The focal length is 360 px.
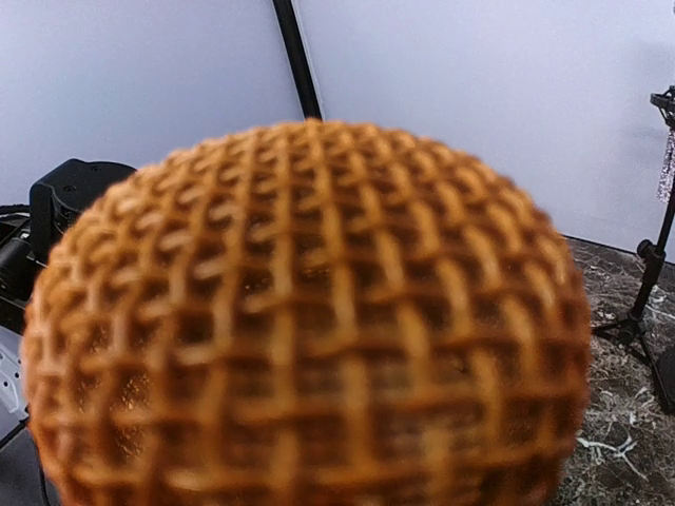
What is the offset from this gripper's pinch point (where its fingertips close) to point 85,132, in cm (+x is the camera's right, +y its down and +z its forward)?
(-39.9, -25.3, 38.8)

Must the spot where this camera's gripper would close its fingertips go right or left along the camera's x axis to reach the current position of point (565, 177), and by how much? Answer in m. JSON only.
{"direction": "right", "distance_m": 0.416}

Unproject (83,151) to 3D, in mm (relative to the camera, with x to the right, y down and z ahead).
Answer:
(-403, -170, 488)

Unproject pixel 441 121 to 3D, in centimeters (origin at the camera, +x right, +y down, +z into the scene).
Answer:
(21.8, -25.4, 64.1)

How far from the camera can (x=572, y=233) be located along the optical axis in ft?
1.876

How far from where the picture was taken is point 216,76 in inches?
25.11

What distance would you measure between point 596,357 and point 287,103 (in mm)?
781

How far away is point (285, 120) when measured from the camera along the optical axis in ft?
2.622

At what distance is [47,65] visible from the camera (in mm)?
399

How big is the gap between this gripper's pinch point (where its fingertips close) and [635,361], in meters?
0.466

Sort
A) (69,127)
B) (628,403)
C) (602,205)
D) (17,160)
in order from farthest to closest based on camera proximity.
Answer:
(602,205) → (69,127) → (17,160) → (628,403)

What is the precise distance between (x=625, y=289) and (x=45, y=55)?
3.210ft

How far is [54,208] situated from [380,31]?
659mm

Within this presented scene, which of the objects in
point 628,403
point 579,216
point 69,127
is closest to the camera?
point 628,403

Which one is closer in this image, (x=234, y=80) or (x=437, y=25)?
(x=437, y=25)

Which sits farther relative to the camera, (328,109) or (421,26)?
(328,109)

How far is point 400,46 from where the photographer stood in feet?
1.976

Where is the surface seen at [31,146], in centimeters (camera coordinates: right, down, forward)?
(-46.5, -16.9, 41.7)

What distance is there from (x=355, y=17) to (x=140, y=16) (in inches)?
16.25

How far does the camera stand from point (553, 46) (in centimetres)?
42.2

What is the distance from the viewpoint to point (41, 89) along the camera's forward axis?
1.324 feet

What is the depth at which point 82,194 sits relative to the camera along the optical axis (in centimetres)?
15.1

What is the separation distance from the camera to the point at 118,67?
1.607 ft

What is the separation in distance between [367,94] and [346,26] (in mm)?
154

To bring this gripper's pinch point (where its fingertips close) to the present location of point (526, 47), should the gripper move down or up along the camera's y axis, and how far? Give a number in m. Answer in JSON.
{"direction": "up", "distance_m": 0.381}

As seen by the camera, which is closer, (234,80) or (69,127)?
(69,127)

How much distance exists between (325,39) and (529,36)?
17.02 inches
